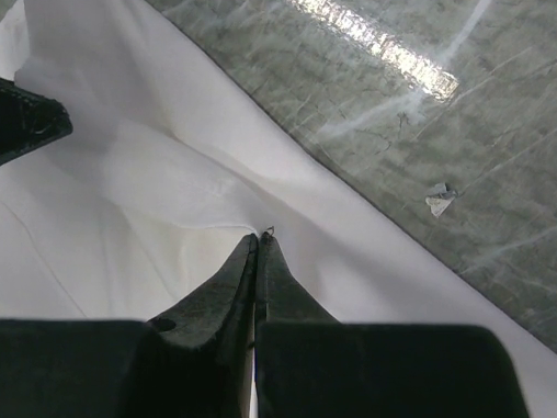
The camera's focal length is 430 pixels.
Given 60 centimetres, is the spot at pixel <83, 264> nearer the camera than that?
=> yes
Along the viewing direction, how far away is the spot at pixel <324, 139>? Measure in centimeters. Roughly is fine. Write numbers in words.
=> eighteen centimetres
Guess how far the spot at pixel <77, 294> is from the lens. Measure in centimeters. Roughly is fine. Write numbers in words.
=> twenty-five centimetres
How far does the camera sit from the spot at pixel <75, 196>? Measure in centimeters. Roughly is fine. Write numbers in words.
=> twenty-four centimetres
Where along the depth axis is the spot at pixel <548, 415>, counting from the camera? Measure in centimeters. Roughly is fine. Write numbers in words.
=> sixteen centimetres
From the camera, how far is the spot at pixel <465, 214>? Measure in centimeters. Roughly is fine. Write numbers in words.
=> sixteen centimetres
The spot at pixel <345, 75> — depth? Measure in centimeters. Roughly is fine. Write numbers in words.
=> seventeen centimetres
